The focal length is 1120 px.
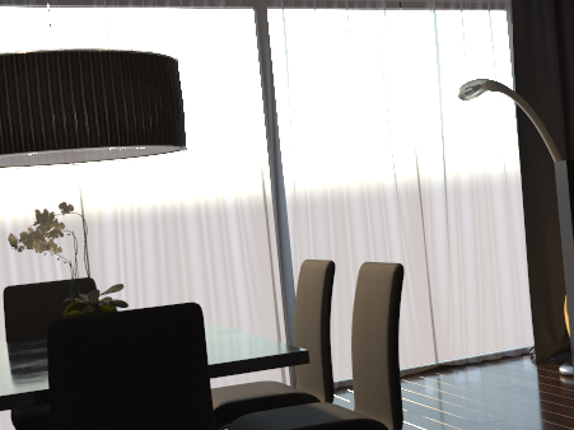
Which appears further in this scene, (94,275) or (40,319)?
(94,275)

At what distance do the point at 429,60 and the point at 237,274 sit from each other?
1.96 meters

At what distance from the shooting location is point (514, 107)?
25.6 ft

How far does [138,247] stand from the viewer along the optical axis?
678 centimetres

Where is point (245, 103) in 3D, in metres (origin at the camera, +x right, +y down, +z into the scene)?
(-0.25, -0.68, 7.04)

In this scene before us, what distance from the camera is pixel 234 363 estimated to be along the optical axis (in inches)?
128

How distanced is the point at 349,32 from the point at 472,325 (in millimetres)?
2142

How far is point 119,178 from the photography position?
6773 millimetres

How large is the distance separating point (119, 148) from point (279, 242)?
359 cm

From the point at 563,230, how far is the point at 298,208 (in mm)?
2973

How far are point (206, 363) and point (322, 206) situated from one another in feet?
14.0

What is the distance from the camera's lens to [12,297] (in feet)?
16.2

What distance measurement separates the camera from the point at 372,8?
7.35m

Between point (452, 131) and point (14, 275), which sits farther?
point (452, 131)

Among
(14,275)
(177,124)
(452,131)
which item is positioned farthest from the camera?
(452,131)

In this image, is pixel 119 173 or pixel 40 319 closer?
pixel 40 319

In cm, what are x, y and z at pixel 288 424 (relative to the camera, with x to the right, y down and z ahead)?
(1, 67, 363)

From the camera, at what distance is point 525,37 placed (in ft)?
24.4

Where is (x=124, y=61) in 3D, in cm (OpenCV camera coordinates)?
(-49, -48, 361)

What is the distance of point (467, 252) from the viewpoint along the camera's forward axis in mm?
7607

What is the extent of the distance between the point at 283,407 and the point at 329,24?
363 centimetres

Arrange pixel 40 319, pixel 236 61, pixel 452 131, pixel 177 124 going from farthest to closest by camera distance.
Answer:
pixel 452 131 → pixel 236 61 → pixel 40 319 → pixel 177 124

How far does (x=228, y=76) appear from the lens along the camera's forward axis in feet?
23.0
